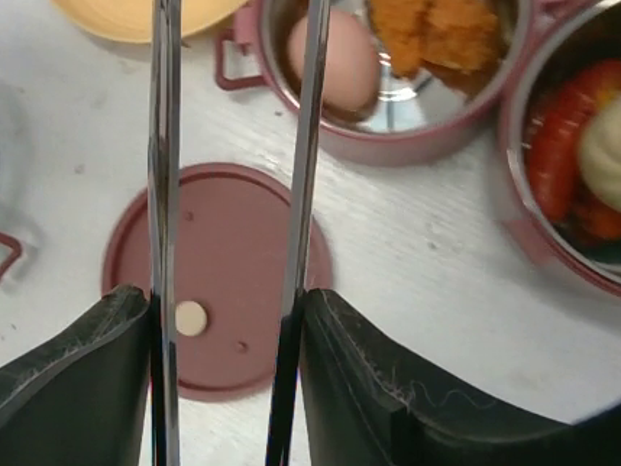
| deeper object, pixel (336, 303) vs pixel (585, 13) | pixel (585, 13) |
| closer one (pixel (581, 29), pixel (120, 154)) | pixel (581, 29) |
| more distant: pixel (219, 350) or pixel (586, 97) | pixel (219, 350) |
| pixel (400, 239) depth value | 15 inches |
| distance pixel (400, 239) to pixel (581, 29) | 6 inches |
